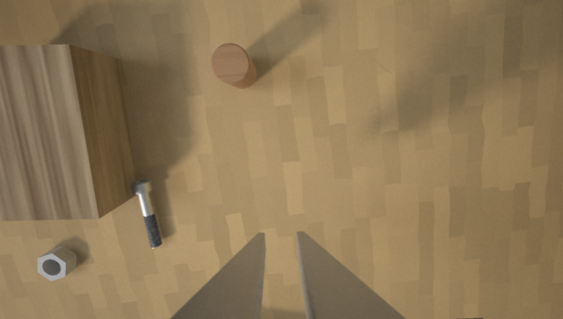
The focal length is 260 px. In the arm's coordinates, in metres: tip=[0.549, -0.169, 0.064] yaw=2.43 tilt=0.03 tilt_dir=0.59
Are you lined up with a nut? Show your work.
Nut: at (53, 267)
Where the gripper would land: (280, 199)
Offset right in the picture ≈ -0.166 m
Offset up in the picture ≈ -0.046 m
Picture right, in the arm's axes = (cos(yaw), sin(yaw)) = (cos(2.43), sin(2.43)) = (-0.757, 0.653)
Picture up, in the arm's axes = (-sin(yaw), cos(yaw)) = (-0.653, -0.757)
Move = offset right · picture right + offset up · picture up = -0.166 · (-0.757, 0.653) + (-0.046) · (-0.653, -0.757) = (0.156, -0.074) m
New position = tip + move = (0.549, -0.169) + (0.156, -0.074) = (0.705, -0.243) m
Length of the move = √(0.156² + (-0.074)²) = 0.173 m
Lined up (within 0.02 m)? 0.173 ≥ 0.02, so no
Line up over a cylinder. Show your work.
Cylinder: at (233, 66)
Where the gripper would land: (280, 199)
Offset right in the picture ≈ -0.020 m
Offset up in the picture ≈ 0.084 m
Picture right, in the arm's axes = (cos(yaw), sin(yaw)) = (cos(2.43), sin(2.43)) = (-0.757, 0.653)
Picture up, in the arm's axes = (-sin(yaw), cos(yaw)) = (-0.653, -0.757)
Move = offset right · picture right + offset up · picture up = -0.020 · (-0.757, 0.653) + 0.084 · (-0.653, -0.757) = (-0.040, -0.077) m
New position = tip + move = (0.549, -0.169) + (-0.040, -0.077) = (0.509, -0.246) m
Length of the move = √((-0.040)² + (-0.077)²) = 0.087 m
Lined up before the move (within 0.02 m)? 0.087 ≥ 0.02, so no
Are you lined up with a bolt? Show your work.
Bolt: at (147, 210)
Where the gripper would land: (280, 199)
Offset right in the picture ≈ -0.089 m
Offset up in the picture ≈ -0.001 m
Picture right, in the arm's axes = (cos(yaw), sin(yaw)) = (cos(2.43), sin(2.43)) = (-0.757, 0.653)
Picture up, in the arm's axes = (-sin(yaw), cos(yaw)) = (-0.653, -0.757)
Move = offset right · picture right + offset up · picture up = -0.089 · (-0.757, 0.653) + (-0.001) · (-0.653, -0.757) = (0.068, -0.057) m
New position = tip + move = (0.549, -0.169) + (0.068, -0.057) = (0.617, -0.226) m
Length of the move = √(0.068² + (-0.057)²) = 0.089 m
Lined up (within 0.02 m)? 0.089 ≥ 0.02, so no
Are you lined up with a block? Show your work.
Block: at (62, 134)
Where the gripper would land: (280, 199)
Offset right in the picture ≈ -0.109 m
Offset up in the picture ≈ 0.053 m
Picture right, in the arm's axes = (cos(yaw), sin(yaw)) = (cos(2.43), sin(2.43)) = (-0.757, 0.653)
Picture up, in the arm's axes = (-sin(yaw), cos(yaw)) = (-0.653, -0.757)
Move = offset right · picture right + offset up · picture up = -0.109 · (-0.757, 0.653) + 0.053 · (-0.653, -0.757) = (0.048, -0.111) m
New position = tip + move = (0.549, -0.169) + (0.048, -0.111) = (0.597, -0.280) m
Length of the move = √(0.048² + (-0.111)²) = 0.121 m
Lined up (within 0.02 m)? 0.121 ≥ 0.02, so no
